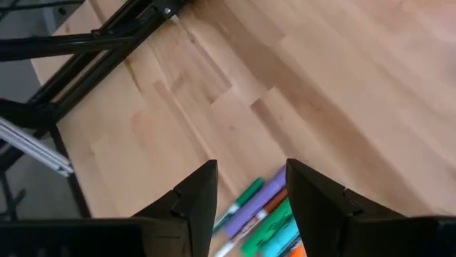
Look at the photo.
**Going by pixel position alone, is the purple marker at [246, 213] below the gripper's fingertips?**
Yes.

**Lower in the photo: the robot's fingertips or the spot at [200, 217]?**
The spot at [200, 217].

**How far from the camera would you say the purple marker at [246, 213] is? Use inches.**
11.4 inches.

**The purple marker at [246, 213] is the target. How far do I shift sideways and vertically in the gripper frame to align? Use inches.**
Right by 0.3 inches / down by 5.7 inches.

